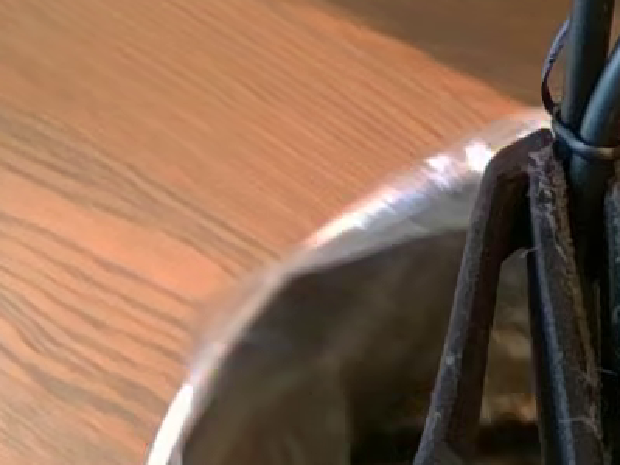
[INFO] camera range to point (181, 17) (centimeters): 62.8
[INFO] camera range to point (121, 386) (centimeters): 55.1
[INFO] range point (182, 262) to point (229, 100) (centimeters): 10.0
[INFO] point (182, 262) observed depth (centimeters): 57.3
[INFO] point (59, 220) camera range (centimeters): 58.9
